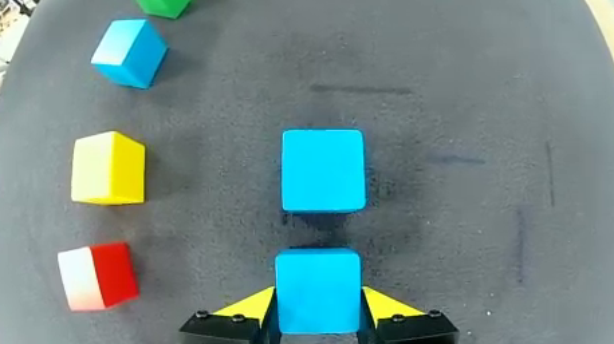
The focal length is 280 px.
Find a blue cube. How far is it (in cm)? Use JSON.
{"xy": [318, 291], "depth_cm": 9.0}
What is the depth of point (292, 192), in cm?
9.8
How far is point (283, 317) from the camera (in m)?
0.09
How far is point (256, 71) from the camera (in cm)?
13.5
